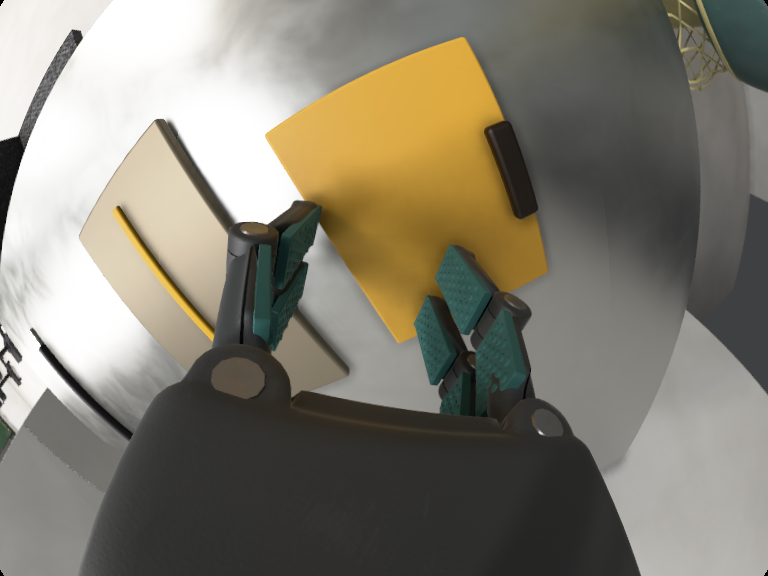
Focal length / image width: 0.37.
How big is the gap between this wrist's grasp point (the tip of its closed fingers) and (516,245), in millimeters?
83

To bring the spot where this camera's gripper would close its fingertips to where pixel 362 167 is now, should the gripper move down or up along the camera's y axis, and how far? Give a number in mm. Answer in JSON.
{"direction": "up", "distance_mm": 53}

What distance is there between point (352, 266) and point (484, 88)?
11.1cm

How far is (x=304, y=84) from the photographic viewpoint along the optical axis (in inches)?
4.67

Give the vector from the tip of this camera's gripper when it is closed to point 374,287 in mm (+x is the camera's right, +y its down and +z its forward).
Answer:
(0, 1, 25)

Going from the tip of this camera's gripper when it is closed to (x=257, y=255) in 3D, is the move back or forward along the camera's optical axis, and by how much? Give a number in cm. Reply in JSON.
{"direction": "back", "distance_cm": 5.3}

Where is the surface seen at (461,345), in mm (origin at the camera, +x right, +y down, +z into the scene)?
(33, 25, 118)

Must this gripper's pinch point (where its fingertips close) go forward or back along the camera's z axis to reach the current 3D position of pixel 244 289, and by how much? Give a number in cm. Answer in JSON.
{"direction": "back", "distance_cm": 7.3}

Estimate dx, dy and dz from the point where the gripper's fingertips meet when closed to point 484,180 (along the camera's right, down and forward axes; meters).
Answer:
(0.054, -0.051, -0.001)

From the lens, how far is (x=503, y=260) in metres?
0.150

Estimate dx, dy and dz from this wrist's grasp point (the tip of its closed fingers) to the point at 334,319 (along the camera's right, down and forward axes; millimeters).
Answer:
(-28, 23, 63)

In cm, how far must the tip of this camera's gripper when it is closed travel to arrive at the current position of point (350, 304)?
6.1

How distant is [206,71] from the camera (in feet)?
0.347

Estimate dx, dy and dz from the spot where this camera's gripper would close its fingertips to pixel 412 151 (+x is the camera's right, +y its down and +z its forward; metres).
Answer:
(0.018, -0.060, -0.009)

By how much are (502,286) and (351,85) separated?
0.133m

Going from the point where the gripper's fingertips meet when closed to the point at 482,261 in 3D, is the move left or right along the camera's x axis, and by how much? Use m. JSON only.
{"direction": "right", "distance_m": 0.059}

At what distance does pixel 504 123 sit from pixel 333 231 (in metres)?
0.096

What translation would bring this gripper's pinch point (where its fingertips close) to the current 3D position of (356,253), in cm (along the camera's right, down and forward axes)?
(-0.9, -1.6, 1.4)

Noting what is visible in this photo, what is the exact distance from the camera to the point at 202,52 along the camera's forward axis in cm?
9.9

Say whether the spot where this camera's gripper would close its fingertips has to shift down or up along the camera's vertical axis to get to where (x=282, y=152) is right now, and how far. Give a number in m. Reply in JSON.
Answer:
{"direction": "up", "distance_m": 0.060}
